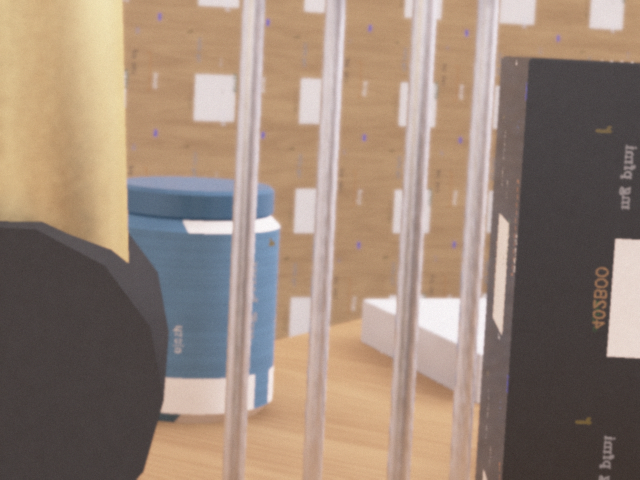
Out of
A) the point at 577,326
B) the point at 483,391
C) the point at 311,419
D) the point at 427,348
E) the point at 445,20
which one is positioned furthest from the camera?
the point at 445,20

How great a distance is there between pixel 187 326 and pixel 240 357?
0.598ft

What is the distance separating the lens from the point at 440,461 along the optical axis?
729 mm

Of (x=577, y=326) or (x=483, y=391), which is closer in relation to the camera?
(x=577, y=326)

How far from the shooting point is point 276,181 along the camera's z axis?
3635 mm

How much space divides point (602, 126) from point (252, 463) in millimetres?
384

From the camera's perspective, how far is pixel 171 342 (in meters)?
0.767

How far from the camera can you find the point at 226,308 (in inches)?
30.30

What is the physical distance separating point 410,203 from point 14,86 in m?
0.203

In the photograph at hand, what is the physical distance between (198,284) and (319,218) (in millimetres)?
122

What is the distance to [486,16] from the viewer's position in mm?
627

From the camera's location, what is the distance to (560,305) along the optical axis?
365mm

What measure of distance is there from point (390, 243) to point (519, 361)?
11.181ft

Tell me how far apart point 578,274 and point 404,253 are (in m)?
0.197

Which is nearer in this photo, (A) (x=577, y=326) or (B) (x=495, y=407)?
(A) (x=577, y=326)

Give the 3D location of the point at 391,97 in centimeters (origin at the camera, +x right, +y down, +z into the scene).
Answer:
(17.0, -34.0, 372.2)

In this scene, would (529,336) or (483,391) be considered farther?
(483,391)

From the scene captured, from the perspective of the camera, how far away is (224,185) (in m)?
0.799

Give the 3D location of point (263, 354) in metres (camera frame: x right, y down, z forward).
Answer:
(-0.029, 0.058, 0.791)

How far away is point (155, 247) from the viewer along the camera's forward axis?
764 millimetres

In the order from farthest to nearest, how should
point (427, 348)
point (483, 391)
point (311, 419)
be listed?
point (427, 348), point (311, 419), point (483, 391)

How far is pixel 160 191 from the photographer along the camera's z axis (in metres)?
0.764

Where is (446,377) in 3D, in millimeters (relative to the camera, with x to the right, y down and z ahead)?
(72, 78, 888)
